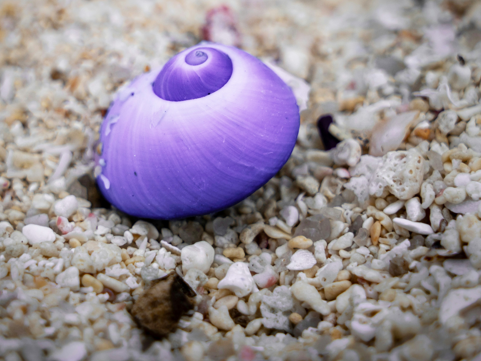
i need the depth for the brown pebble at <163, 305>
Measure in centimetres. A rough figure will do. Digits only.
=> 5
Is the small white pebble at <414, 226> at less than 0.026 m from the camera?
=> No
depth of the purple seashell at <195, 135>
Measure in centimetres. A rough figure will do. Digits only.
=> 5
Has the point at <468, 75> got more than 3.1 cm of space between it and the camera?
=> Yes
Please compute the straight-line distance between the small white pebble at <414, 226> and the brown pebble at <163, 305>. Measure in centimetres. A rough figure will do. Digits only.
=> 3
